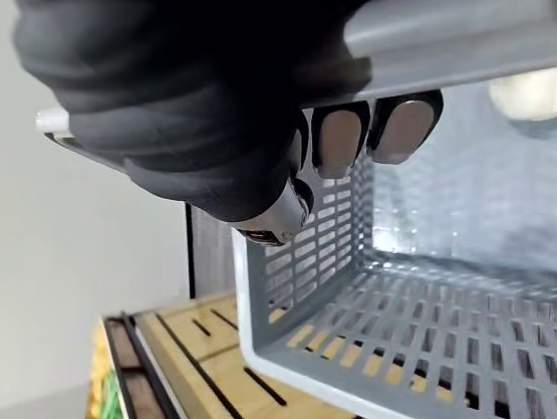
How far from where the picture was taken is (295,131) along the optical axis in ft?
0.273

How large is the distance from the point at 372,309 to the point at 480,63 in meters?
0.269

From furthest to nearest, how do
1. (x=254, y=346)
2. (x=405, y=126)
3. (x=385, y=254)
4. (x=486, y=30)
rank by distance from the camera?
(x=385, y=254) → (x=254, y=346) → (x=405, y=126) → (x=486, y=30)

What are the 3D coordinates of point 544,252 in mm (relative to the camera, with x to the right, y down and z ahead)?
(238, 39, 267)

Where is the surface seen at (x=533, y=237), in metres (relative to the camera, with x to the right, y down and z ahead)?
(0.237, 0.026, 0.277)

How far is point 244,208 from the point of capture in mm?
82

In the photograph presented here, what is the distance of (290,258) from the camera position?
275 mm

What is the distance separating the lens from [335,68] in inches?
2.69

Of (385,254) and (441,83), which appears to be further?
(385,254)

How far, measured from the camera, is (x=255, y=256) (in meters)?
0.258

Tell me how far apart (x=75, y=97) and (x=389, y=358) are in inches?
10.77

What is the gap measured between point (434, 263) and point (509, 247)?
0.220 feet

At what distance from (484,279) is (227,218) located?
0.292 meters

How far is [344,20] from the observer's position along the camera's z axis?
0.062 m

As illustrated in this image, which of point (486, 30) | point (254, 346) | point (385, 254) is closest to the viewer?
point (486, 30)

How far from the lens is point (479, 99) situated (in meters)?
0.293

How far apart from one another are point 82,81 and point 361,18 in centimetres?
5.4

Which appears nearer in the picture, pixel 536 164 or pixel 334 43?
pixel 334 43

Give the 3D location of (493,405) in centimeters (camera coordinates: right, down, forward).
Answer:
(13.4, 12.2, 18.5)

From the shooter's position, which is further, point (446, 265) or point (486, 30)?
point (446, 265)

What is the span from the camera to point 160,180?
71 mm

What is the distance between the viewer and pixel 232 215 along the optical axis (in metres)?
0.086

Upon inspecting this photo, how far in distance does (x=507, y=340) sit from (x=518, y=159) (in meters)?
0.166
